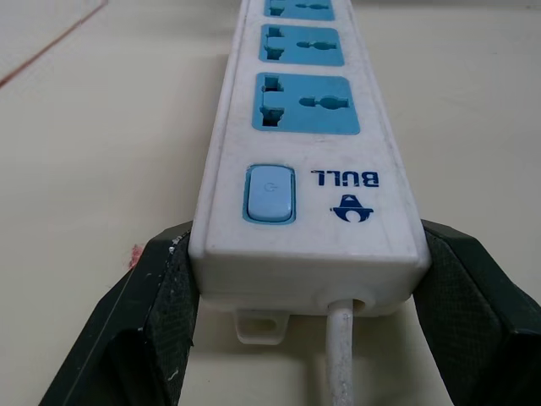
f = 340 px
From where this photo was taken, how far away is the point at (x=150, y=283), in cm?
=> around 6.5 centimeters
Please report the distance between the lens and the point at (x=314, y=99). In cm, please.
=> around 11.4 centimeters
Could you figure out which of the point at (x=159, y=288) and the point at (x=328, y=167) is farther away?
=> the point at (x=328, y=167)
